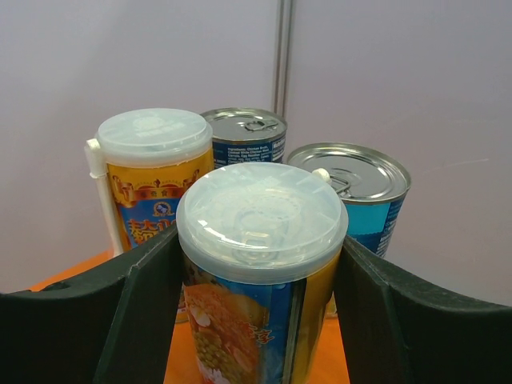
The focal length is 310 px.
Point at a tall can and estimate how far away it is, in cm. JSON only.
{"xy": [157, 151], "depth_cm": 16.3}
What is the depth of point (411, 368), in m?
0.066
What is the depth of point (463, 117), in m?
0.557
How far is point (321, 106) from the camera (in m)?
0.737
